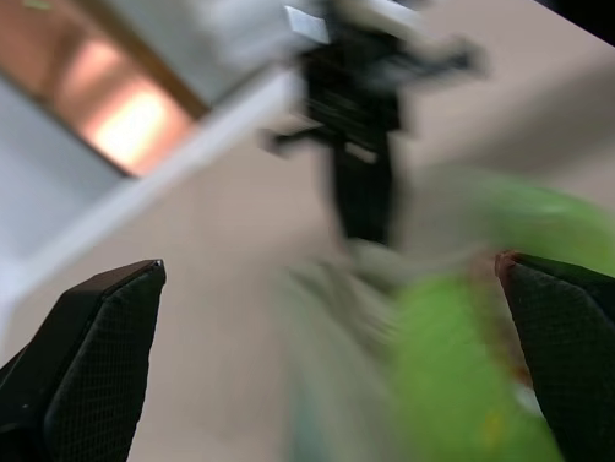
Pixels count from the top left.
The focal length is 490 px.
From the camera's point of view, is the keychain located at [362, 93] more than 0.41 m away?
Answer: No
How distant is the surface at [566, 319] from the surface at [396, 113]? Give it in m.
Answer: 0.156
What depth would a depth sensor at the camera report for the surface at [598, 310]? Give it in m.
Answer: 0.071
